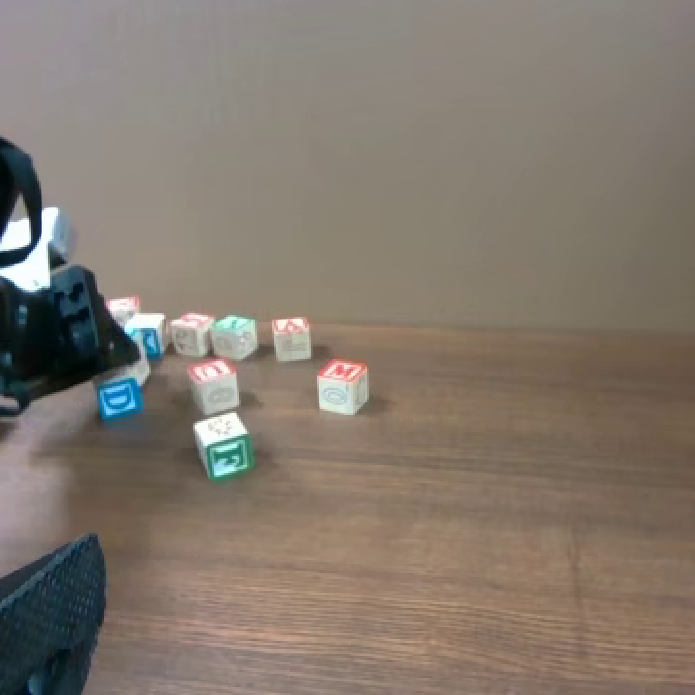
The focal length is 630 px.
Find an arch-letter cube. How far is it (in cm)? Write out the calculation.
Location: (346, 375)
Endpoints: (342, 360), (342, 414)
Size in the image = 414 - 360 = 54 px
Real size ≈ 4.2 cm
Distance from the camera = focal length * real size / size in the image = 630 * 4.2 / 54 = 49.0 cm
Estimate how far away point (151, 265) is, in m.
0.637
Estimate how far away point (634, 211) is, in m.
0.573
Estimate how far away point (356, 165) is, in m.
0.575
